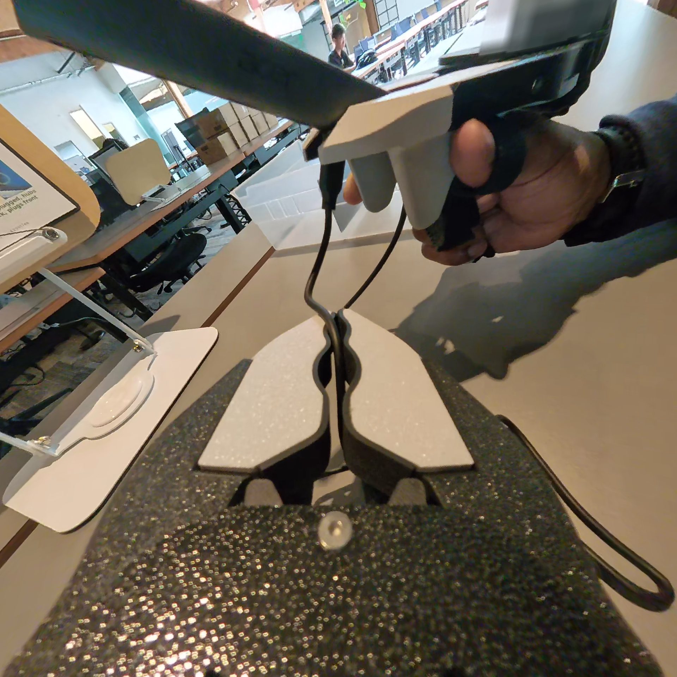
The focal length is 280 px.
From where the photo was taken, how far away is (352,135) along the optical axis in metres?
0.115

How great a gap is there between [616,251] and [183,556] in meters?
0.306

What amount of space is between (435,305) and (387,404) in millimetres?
189

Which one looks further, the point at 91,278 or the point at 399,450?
the point at 91,278

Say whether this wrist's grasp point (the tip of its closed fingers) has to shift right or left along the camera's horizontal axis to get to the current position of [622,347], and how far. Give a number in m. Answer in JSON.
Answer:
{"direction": "right", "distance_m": 0.167}

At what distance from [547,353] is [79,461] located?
16.29 inches

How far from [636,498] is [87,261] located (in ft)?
5.905

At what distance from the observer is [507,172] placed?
0.134 m

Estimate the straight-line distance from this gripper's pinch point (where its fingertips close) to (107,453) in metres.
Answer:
0.280

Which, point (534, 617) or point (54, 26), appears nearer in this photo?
point (534, 617)

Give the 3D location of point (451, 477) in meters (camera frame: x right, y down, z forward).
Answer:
(0.024, 0.030, 0.061)

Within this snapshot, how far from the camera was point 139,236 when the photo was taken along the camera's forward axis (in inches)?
57.33

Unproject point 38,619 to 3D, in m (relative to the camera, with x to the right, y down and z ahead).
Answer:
(-0.196, 0.184, 0.186)

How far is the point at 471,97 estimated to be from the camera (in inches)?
4.41

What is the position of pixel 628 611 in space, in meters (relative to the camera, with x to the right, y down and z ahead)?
(0.106, 0.100, 0.104)

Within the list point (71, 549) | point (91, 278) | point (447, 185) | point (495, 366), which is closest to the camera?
point (447, 185)

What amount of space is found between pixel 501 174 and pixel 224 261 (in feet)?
1.634

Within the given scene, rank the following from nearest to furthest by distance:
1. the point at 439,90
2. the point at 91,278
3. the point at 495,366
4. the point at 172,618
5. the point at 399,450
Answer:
the point at 172,618 → the point at 399,450 → the point at 439,90 → the point at 495,366 → the point at 91,278

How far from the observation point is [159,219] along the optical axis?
1.482 metres

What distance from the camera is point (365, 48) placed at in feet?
15.169

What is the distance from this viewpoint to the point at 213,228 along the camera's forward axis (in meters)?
4.036

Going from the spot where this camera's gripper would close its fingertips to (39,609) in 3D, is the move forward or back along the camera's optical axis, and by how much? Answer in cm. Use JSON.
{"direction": "forward", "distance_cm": 4.8}

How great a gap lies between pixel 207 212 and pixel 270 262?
204.47 inches

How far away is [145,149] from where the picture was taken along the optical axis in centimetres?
152.8

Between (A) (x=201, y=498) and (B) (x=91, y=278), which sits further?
(B) (x=91, y=278)

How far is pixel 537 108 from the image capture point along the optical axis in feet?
0.476

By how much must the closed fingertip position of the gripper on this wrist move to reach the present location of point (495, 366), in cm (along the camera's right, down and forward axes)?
(10.4, 3.0, 4.5)
